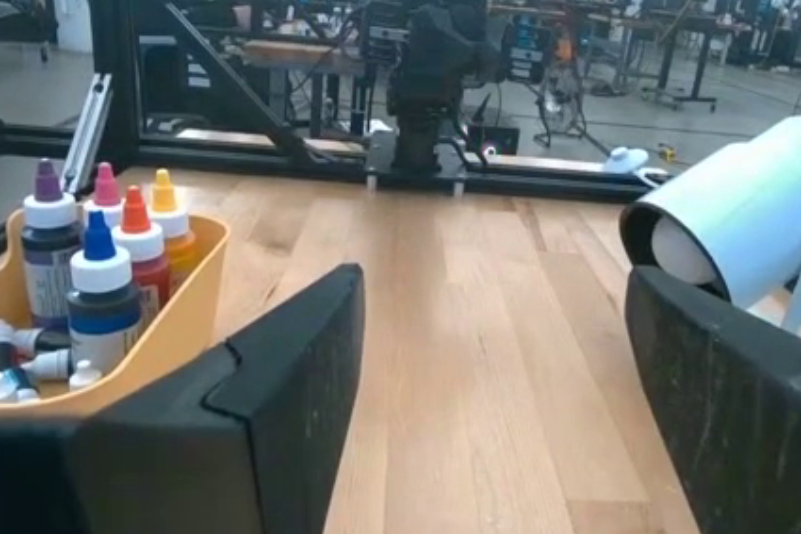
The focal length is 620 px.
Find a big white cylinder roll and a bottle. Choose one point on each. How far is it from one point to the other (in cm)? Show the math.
Big white cylinder roll: at (786, 183), depth ≈ 41.4 cm
Bottle: at (49, 206), depth ≈ 36.0 cm
Offset in the image plane ≈ 46.6 cm
Depth offset = 41.4 − 36.0 = 5.4 cm
Straight-line distance = √(offset in the image plane² + depth offset²) = √(46.6² + 5.4²) = 46.9 cm
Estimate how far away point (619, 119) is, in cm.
365.0
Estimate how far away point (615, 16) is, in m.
4.023
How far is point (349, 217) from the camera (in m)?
0.647
